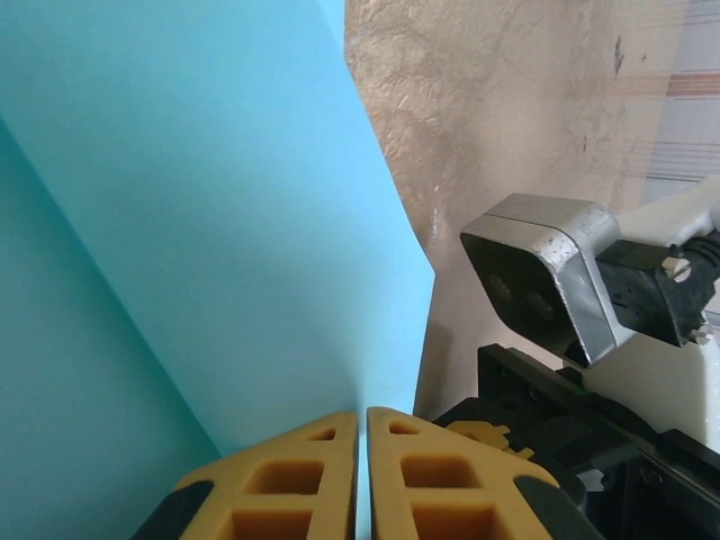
Question: If I'm looking through this camera, how far away is point (318, 42) in cm? Answer in a sentence.
Answer: The depth is 7.4 cm.

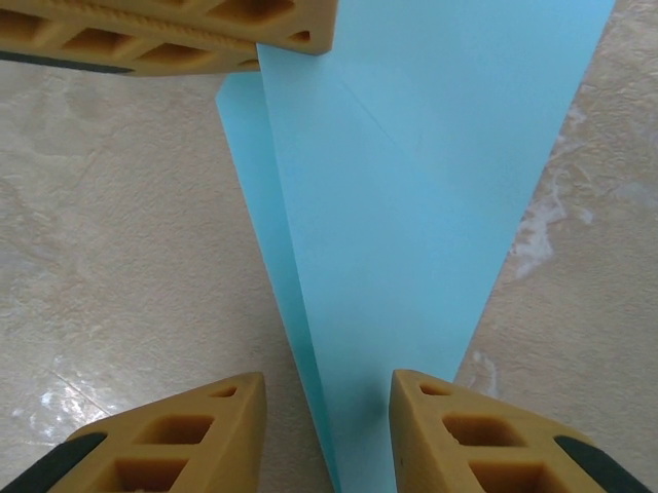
Question: If I'm looking through this camera, how far away is point (538, 438) in cm? Answer in a sentence.
Answer: The depth is 6.3 cm.

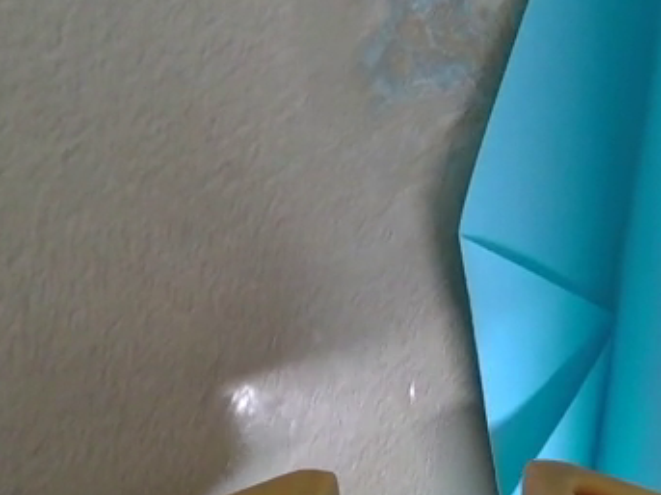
Question: If I'm looking through this camera, how far away is point (72, 216) in cm? Answer in a sentence.
Answer: The depth is 8.2 cm.

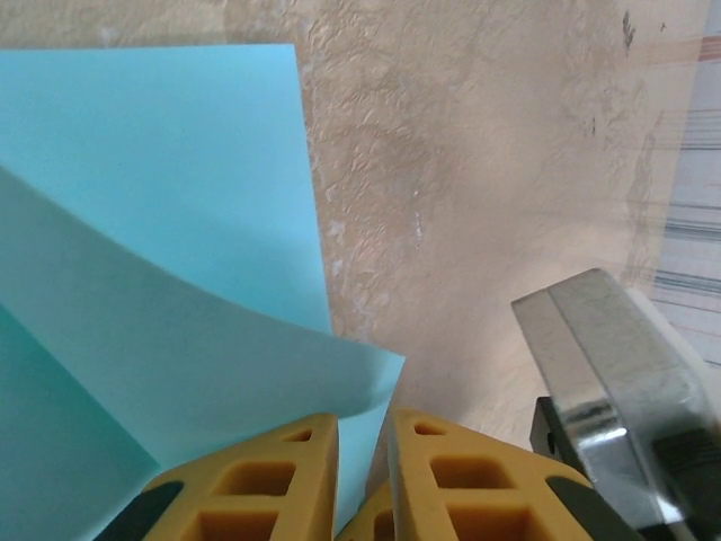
Question: If I'm looking through this camera, how far away is point (91, 106) in cm? Answer in a sentence.
Answer: The depth is 6.9 cm.

